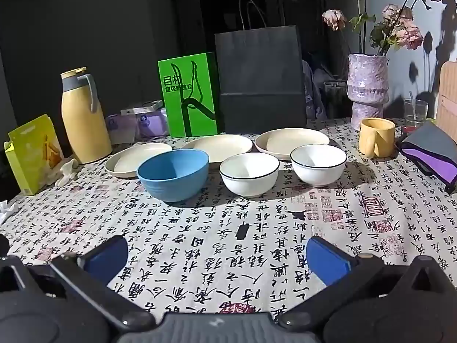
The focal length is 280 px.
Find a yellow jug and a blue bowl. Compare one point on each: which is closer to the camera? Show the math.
Yellow jug: at (83, 118), depth ≈ 80.3 cm
Blue bowl: at (173, 167), depth ≈ 63.6 cm
Depths: 63.6 < 80.3
Closer: blue bowl
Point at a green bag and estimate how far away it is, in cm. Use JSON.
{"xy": [189, 83], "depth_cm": 86.6}
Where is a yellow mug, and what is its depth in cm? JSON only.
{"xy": [378, 132], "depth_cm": 58.1}
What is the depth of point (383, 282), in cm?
7.4
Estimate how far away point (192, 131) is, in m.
0.94
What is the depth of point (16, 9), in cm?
249.5
